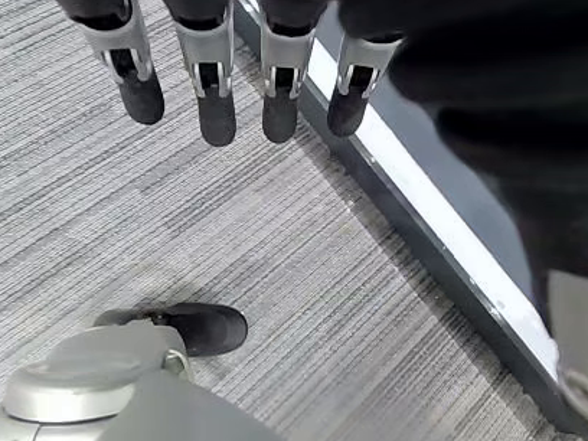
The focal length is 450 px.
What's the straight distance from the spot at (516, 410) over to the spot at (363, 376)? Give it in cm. 21.6 cm
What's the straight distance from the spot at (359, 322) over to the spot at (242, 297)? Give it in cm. 15.3 cm
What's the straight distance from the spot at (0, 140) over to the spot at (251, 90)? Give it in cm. 30.6 cm
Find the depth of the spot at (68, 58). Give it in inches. Roughly 21.5 in.
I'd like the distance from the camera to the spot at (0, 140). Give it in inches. The spot at (0, 140) sits about 20.0 in away.
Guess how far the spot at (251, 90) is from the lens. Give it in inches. 23.6 in.
